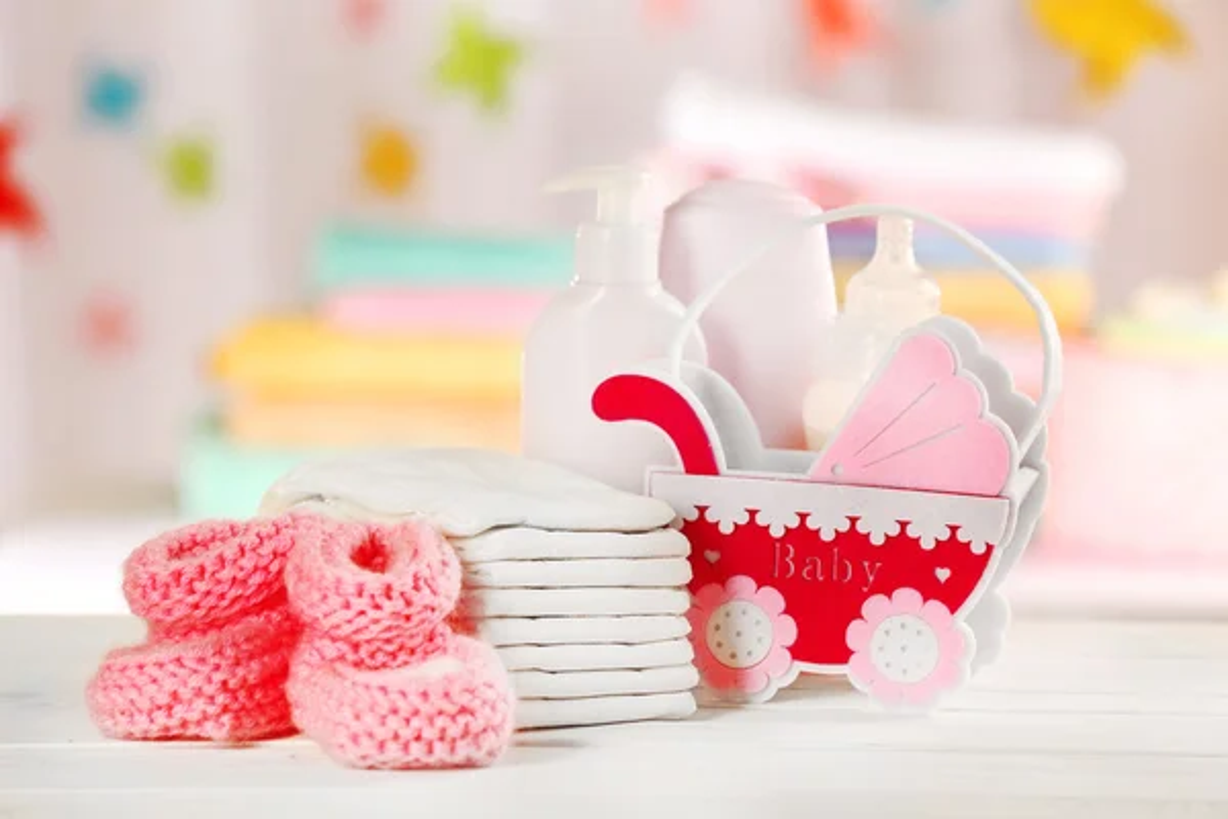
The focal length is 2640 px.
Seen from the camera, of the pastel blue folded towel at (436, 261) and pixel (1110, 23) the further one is pixel (1110, 23).
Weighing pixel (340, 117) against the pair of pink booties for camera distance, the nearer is the pair of pink booties.
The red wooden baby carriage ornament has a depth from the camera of 3.8 feet.
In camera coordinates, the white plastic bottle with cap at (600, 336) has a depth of 3.9 feet.
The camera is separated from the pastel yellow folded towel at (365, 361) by 6.1 feet.
